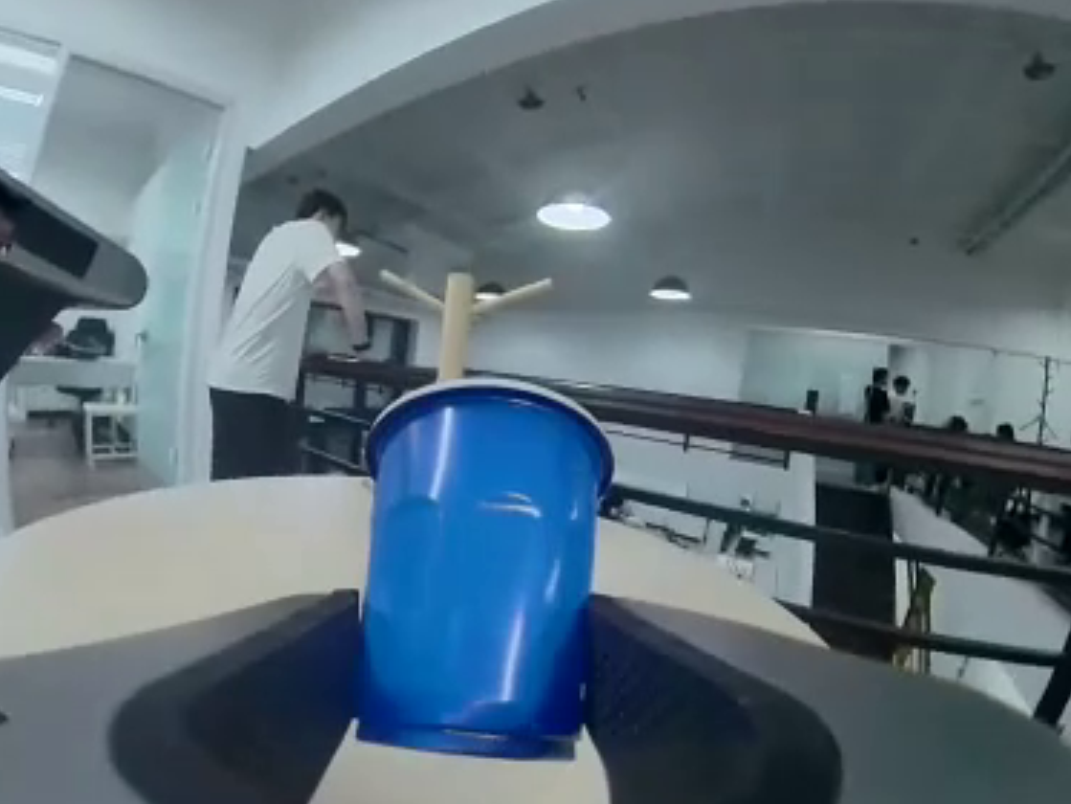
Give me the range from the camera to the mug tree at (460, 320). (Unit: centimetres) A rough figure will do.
34 centimetres
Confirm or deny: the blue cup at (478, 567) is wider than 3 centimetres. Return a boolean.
true
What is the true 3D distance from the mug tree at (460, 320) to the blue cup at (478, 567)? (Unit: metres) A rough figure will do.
0.26 metres
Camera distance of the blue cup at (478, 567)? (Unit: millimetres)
100 millimetres
